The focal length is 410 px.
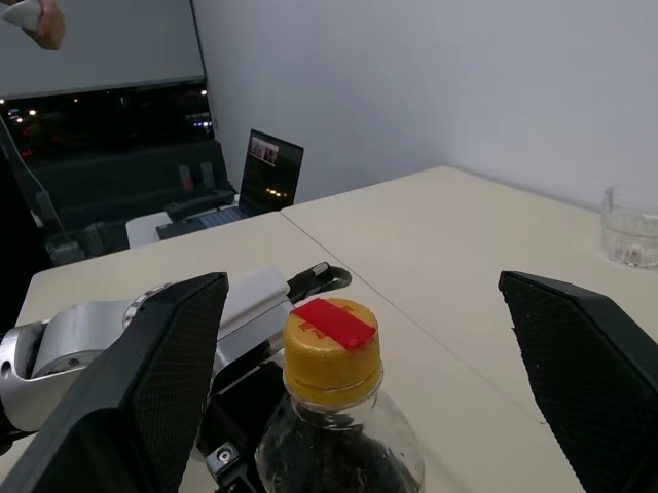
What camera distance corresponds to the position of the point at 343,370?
0.338 ft

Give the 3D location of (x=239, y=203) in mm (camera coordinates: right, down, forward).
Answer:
(-207, -106, 985)

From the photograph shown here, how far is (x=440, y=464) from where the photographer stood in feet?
0.854

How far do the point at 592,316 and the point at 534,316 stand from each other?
0.68 inches

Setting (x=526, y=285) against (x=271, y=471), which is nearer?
(x=526, y=285)

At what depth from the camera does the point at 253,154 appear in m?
0.921

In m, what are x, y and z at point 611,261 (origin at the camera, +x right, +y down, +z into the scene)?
(0.321, 0.016, 0.450)

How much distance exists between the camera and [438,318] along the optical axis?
38.8 cm

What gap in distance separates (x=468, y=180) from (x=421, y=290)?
0.355m

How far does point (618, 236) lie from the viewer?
0.448m

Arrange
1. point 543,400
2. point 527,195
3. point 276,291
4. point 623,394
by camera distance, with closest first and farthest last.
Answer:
point 623,394, point 543,400, point 276,291, point 527,195

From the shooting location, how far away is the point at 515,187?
2.222 ft

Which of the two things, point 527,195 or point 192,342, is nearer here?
point 192,342

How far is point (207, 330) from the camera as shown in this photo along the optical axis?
87 mm

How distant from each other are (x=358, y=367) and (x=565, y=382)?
0.047 metres

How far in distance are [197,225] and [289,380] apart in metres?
0.877

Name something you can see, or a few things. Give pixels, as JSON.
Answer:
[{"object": "capped bottle", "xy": [335, 437]}]

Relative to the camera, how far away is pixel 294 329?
0.111m
